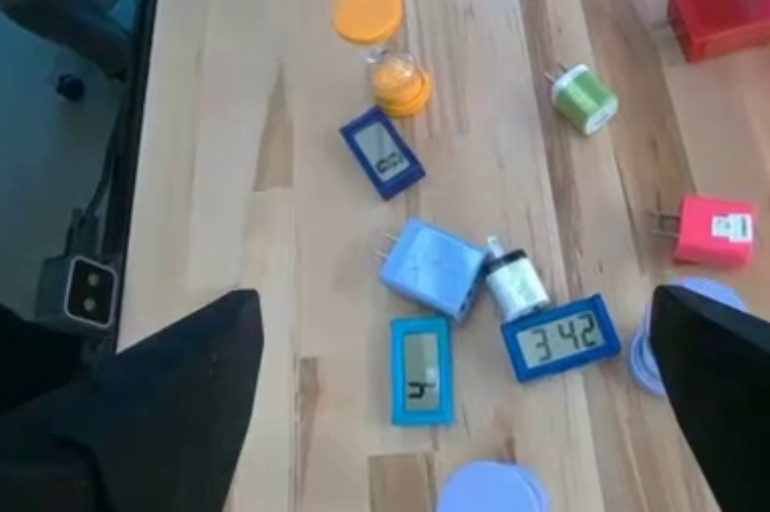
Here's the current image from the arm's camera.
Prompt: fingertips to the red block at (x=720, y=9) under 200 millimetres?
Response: no

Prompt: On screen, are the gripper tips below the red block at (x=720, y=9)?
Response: yes

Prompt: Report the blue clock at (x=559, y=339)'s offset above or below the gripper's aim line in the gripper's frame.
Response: down 156 millimetres

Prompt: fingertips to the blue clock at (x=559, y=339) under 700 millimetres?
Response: yes

